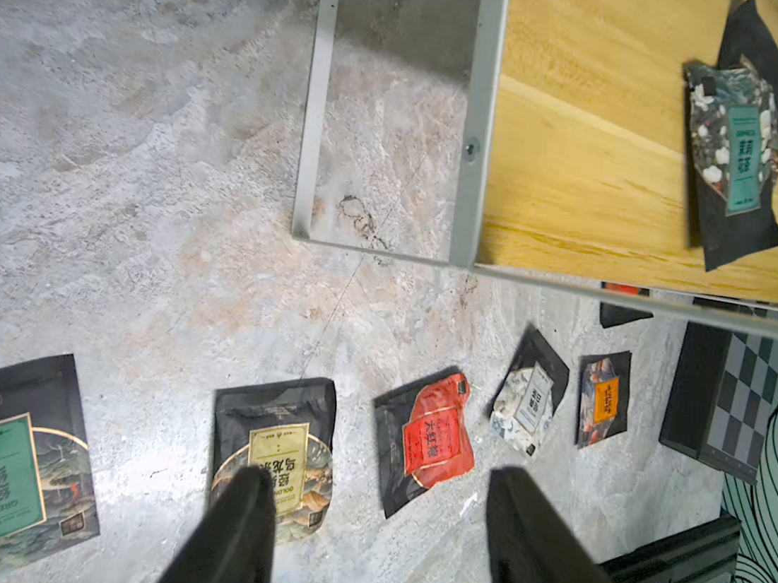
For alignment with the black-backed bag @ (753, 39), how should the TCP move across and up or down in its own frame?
right: 19.5 cm and up: 5.6 cm
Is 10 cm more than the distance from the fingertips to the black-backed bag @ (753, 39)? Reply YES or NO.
NO
